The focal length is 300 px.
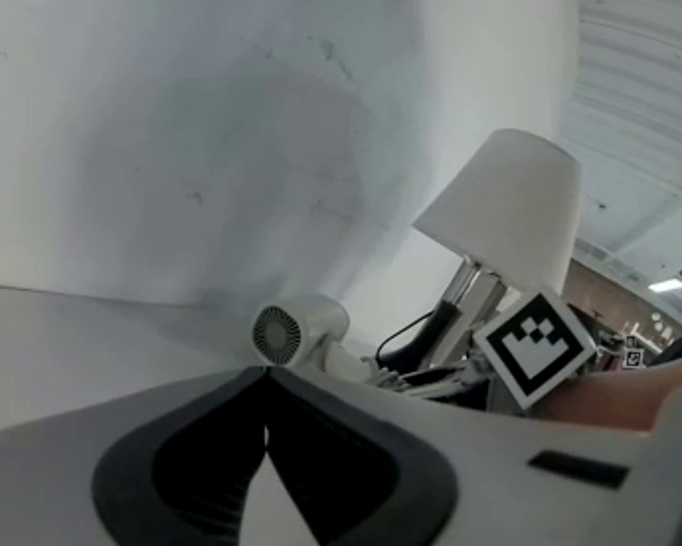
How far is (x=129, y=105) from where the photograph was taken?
155 millimetres

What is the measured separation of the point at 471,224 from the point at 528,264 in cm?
7.4

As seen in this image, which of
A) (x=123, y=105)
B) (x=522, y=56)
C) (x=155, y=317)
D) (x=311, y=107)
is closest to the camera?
(x=123, y=105)

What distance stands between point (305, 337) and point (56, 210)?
239 mm

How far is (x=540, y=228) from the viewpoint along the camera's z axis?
1.018 feet

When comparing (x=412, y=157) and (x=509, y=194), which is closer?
(x=509, y=194)

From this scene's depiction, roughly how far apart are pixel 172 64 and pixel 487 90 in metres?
0.666

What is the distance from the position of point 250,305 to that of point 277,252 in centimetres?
8.1

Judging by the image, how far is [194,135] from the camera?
0.206m

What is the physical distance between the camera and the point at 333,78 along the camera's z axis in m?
0.277

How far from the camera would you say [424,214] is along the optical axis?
0.378 metres

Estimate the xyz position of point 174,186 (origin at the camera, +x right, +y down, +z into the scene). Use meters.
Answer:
(-0.138, -0.071, 0.218)

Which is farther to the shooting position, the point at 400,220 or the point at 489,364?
the point at 400,220

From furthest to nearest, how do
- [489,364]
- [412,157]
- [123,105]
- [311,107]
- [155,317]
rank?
1. [412,157]
2. [311,107]
3. [155,317]
4. [489,364]
5. [123,105]

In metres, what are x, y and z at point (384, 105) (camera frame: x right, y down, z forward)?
(0.065, -0.215, 0.360)

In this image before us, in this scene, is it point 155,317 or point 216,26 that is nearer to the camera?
point 216,26

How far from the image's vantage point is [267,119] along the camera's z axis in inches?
9.80

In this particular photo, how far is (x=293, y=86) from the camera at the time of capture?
0.249 meters

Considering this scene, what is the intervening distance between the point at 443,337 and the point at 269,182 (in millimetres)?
313

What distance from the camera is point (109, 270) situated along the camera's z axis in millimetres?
210

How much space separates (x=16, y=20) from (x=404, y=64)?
1.359ft

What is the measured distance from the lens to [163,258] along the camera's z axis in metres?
0.245

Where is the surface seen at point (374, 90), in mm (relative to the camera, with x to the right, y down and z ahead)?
(51, -221, 332)
